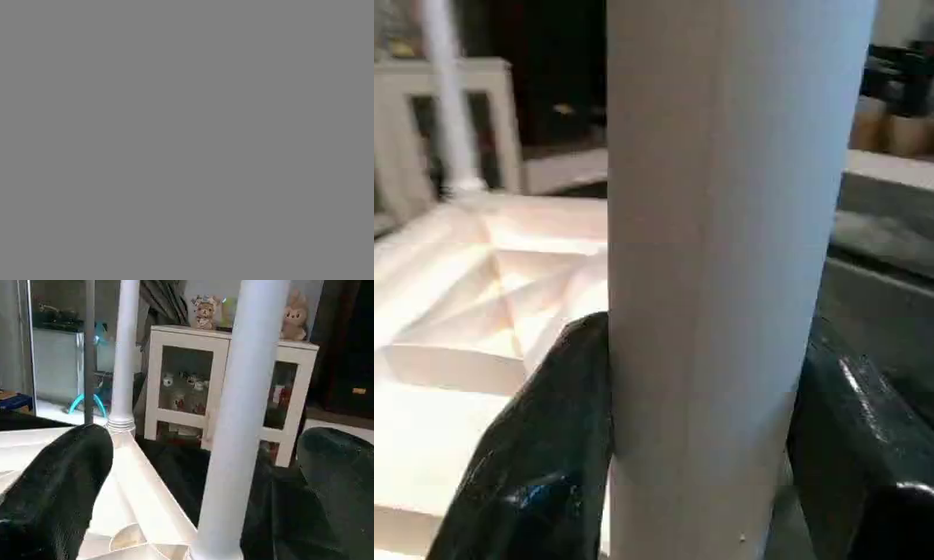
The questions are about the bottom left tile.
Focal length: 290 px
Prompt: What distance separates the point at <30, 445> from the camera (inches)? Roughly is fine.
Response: roughly 17 in

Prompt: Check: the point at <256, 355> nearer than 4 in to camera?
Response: no

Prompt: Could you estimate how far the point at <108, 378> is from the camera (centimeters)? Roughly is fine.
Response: roughly 182 cm

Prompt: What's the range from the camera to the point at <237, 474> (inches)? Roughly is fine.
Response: roughly 7 in

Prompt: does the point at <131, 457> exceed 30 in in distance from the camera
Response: no

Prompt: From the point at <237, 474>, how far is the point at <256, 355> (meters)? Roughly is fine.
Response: roughly 0.08 m

